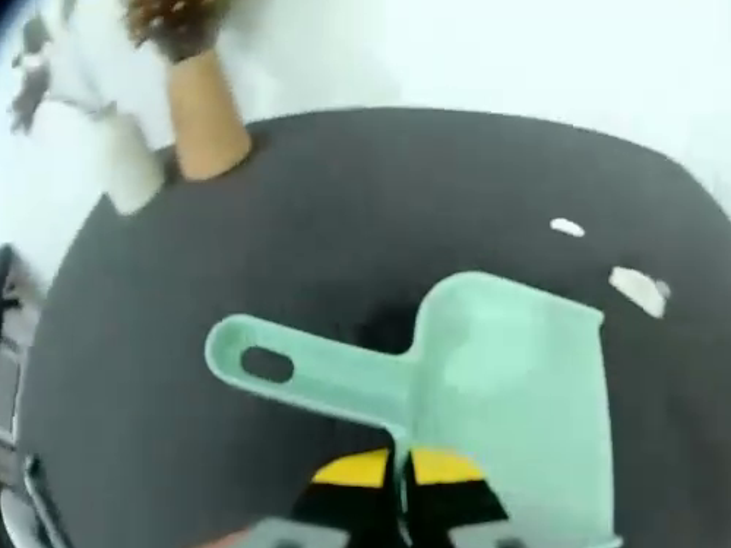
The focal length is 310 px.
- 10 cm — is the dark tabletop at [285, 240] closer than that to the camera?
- no
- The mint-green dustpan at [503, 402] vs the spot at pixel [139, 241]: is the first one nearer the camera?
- yes
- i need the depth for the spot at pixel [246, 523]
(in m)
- 0.114 m
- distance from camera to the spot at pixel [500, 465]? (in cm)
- 10.0 cm
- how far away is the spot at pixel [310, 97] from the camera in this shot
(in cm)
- 38.5 cm
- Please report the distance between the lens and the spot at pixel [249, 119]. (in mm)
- 399 mm
